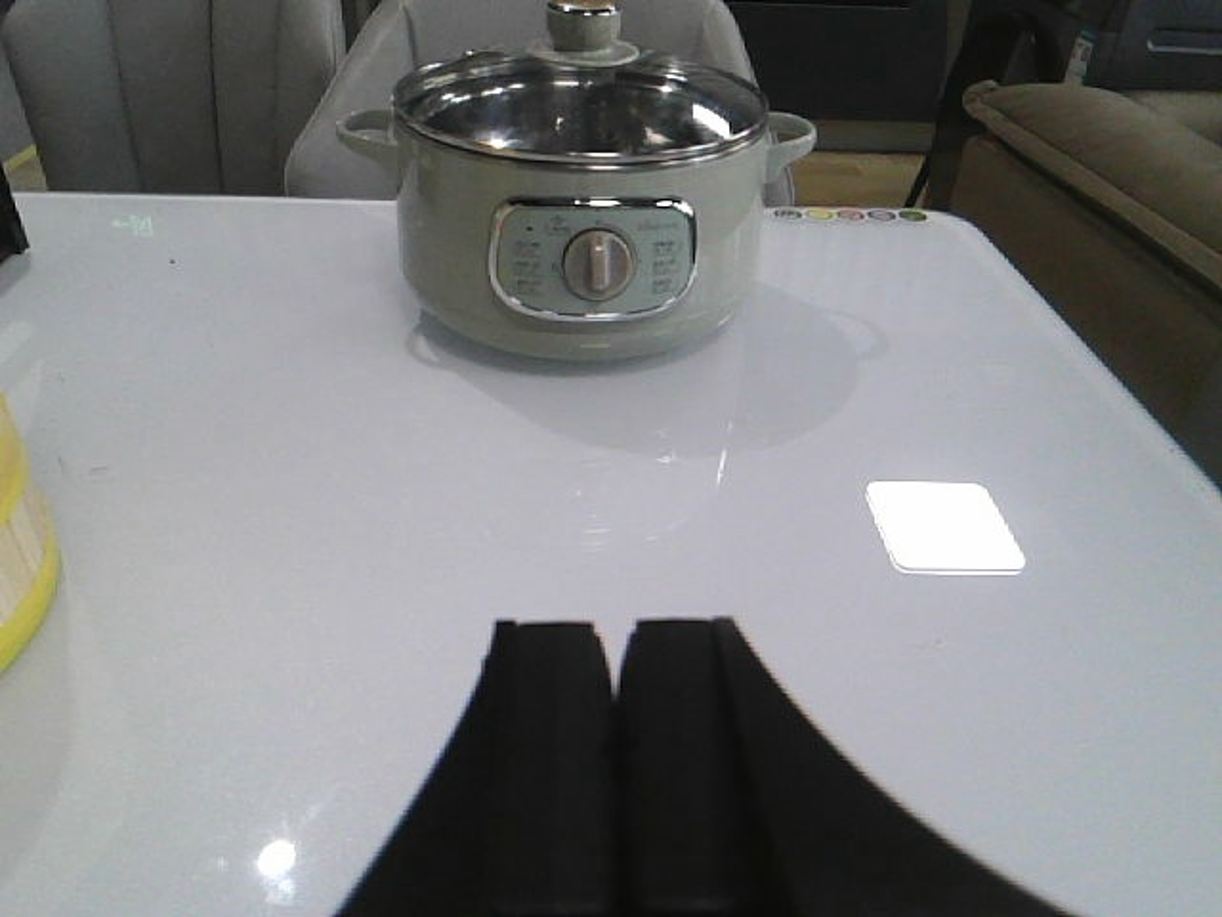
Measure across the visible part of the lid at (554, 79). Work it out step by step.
Real size ≈ 22.4 cm
Edges: (423, 67), (761, 98)
Apparent size = √((761 - 423)² + (98 - 67)²) = 339 px
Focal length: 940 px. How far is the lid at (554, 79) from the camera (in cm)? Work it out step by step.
Depth = focal length · real size / apparent size = 940 · 22.4 / 339 = 62.1 cm
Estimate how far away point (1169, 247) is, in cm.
112.8
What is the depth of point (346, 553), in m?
0.457
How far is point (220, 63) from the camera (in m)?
1.352
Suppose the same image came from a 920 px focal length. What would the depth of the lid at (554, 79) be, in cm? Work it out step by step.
Depth = focal length · real size / apparent size = 920 · 22.4 / 339 = 60.8 cm
